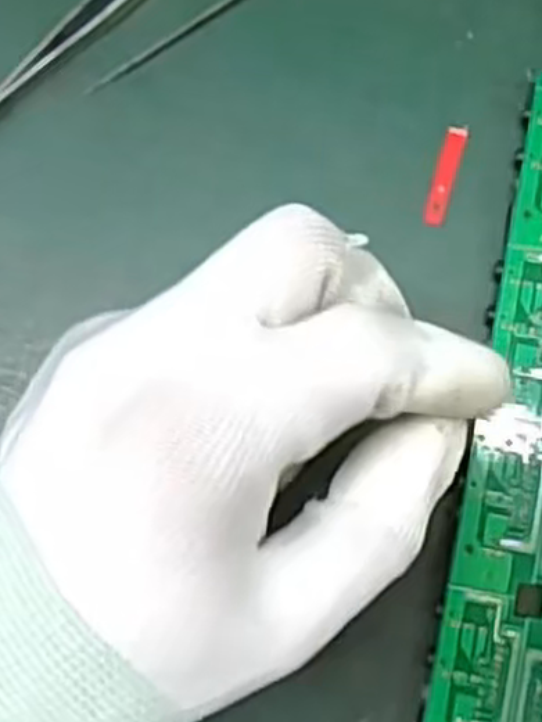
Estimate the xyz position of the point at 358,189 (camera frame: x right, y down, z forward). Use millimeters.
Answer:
(23, -46, 271)

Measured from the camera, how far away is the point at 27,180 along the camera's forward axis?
0.913ft

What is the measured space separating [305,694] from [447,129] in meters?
0.15

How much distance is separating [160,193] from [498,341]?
0.10 metres

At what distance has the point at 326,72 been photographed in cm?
27.7

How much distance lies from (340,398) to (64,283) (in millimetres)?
113

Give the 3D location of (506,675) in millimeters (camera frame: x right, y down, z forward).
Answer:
(58, 76, 252)

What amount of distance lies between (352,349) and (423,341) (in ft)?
0.05

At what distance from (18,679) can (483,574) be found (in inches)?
4.40

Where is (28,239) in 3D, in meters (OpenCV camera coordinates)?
(-0.064, -0.033, 0.279)

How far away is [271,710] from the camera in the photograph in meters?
0.26

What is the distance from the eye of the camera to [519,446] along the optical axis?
0.842 feet

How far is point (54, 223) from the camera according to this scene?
0.915ft

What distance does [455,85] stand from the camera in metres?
0.27

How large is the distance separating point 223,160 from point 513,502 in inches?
4.63

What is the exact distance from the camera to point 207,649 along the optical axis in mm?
198

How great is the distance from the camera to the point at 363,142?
274mm

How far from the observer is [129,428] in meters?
0.19
